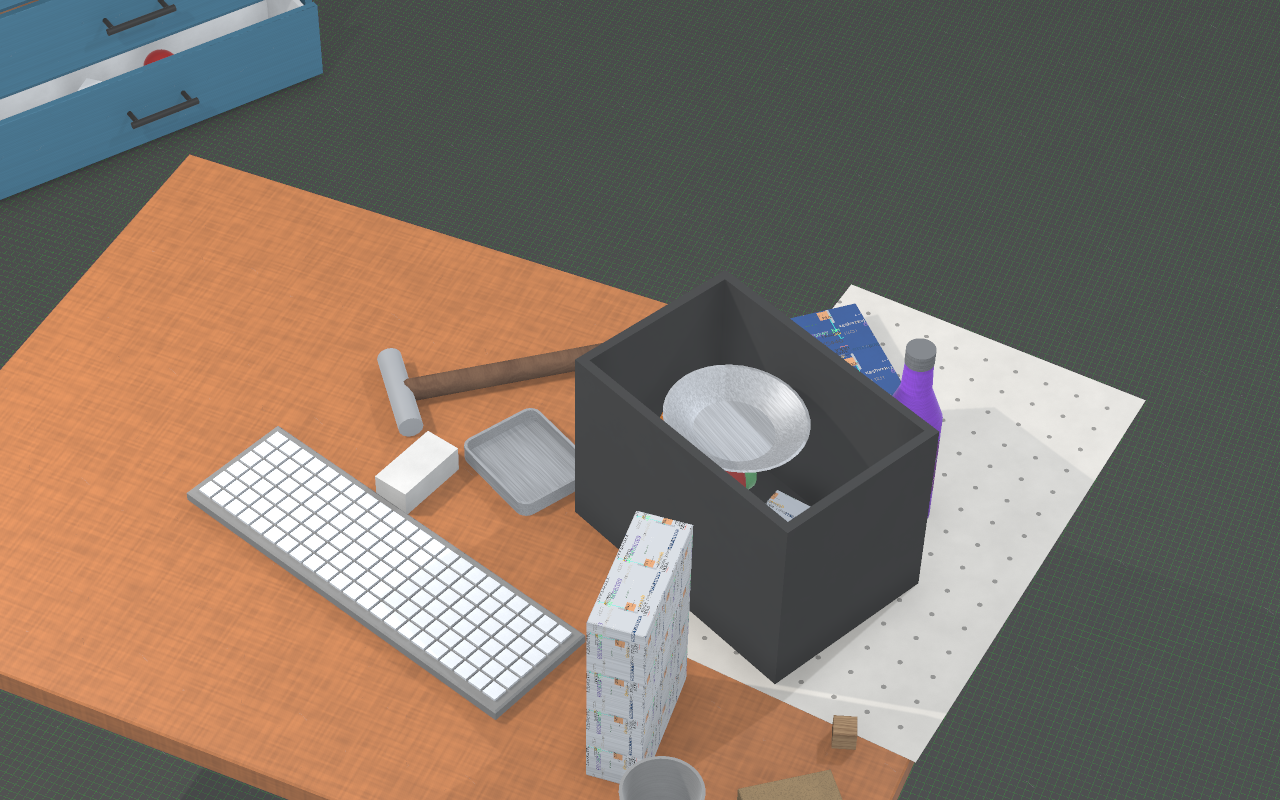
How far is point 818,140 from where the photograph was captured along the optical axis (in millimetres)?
4213

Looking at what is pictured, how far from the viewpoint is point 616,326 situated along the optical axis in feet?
9.72

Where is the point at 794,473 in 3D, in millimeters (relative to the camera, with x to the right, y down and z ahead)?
(160, 76, 2769)

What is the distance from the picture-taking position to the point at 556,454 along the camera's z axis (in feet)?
9.25

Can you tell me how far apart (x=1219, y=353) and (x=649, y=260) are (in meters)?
0.85

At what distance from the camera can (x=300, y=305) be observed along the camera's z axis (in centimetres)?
297.8

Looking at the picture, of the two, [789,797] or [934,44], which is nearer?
[789,797]

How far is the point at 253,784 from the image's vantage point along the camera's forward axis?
2.54 metres

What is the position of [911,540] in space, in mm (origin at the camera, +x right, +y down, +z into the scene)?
(268, 139, 2639)

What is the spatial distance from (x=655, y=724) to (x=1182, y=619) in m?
1.24

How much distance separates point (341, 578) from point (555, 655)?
0.23m

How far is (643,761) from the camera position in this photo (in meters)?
2.40

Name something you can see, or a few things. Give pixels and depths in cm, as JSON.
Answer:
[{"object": "hammer", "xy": [462, 380], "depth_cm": 286.8}, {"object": "block", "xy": [417, 472], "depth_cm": 275.8}]

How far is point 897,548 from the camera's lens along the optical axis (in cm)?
262.7

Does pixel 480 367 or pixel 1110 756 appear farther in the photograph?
pixel 1110 756

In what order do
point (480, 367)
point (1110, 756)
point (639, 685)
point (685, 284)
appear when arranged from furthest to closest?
point (685, 284) > point (1110, 756) > point (480, 367) > point (639, 685)

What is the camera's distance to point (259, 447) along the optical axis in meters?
2.80

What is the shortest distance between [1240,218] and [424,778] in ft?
6.68
